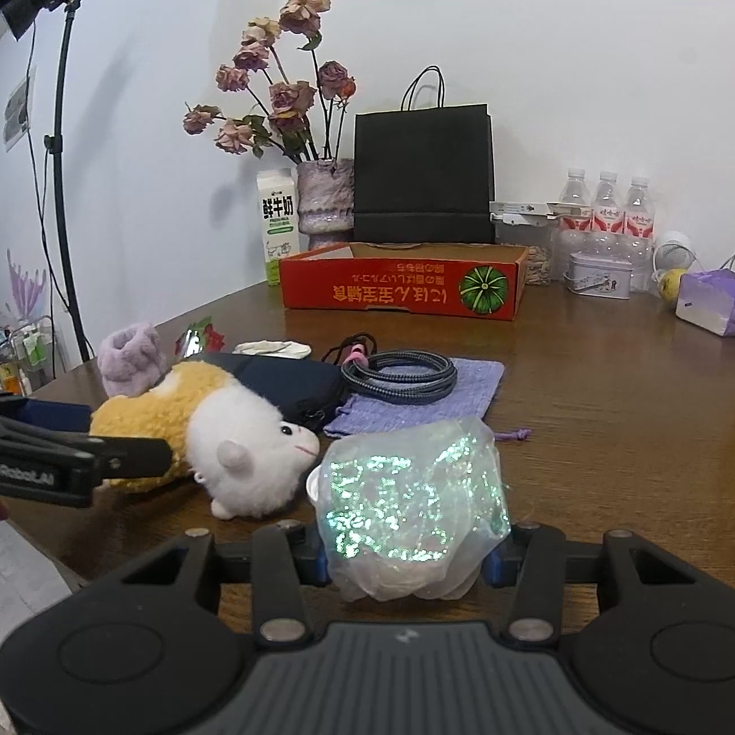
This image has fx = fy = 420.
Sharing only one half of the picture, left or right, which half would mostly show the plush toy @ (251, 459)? left
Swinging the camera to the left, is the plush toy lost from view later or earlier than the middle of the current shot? later
